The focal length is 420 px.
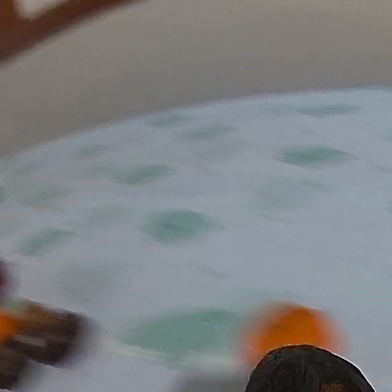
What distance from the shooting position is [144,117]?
2.278 ft

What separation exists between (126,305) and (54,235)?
6.88 inches

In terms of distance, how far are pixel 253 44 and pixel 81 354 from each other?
0.67 meters

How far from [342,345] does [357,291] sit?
0.04 meters

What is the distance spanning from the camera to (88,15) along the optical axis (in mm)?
872

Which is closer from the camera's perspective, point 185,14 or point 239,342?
point 239,342

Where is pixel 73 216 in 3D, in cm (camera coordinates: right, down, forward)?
(-13.2, 1.6, 43.4)

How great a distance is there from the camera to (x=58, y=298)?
12.16 inches

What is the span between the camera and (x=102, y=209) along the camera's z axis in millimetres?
422

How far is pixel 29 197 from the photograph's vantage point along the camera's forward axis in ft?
1.80

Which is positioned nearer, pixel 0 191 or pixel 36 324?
pixel 36 324

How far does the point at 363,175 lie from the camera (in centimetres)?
32.4

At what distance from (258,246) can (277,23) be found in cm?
58.4

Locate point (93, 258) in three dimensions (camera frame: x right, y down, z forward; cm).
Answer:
(-8.7, 4.7, 34.3)

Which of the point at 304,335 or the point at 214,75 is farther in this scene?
the point at 214,75

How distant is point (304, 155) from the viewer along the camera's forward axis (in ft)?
1.27

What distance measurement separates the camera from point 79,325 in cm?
25.4
